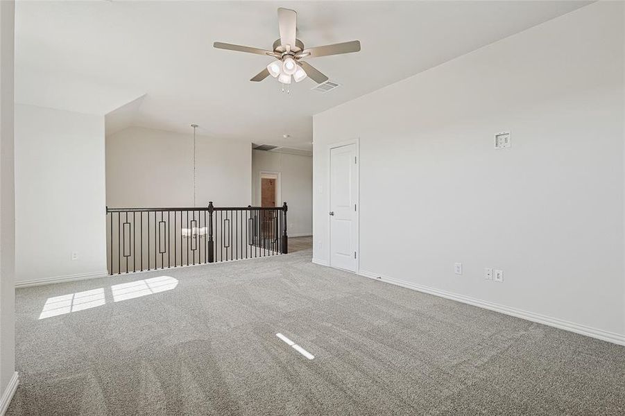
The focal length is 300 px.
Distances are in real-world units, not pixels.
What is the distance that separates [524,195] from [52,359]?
409 centimetres

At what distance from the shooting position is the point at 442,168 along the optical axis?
3492 mm

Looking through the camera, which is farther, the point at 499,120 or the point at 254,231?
the point at 254,231

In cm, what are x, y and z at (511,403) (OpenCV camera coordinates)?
(109, 107, 163)

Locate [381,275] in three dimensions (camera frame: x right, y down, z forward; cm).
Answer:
(98, 97, 425)

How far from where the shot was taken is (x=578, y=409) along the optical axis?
5.21ft

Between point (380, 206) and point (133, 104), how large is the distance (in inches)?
160

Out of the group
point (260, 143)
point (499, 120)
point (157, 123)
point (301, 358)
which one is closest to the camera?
point (301, 358)

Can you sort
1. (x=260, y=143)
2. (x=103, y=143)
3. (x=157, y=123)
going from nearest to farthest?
(x=103, y=143), (x=157, y=123), (x=260, y=143)

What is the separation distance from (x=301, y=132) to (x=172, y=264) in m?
4.30

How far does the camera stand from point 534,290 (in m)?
2.77

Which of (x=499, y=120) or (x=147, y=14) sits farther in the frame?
(x=499, y=120)

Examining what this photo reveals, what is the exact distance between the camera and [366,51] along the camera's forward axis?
3135mm

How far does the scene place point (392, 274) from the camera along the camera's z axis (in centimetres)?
408

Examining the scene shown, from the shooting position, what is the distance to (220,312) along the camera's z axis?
3014 mm

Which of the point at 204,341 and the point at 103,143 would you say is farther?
the point at 103,143

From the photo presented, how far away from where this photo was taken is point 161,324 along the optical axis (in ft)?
8.92

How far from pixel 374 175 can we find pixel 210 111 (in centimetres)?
309

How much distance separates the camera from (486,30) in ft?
9.10

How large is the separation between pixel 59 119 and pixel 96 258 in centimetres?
203

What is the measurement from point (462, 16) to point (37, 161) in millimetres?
5272

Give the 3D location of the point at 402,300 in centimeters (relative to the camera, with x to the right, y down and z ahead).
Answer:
(102, 104, 335)

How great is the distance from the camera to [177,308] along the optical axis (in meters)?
3.11
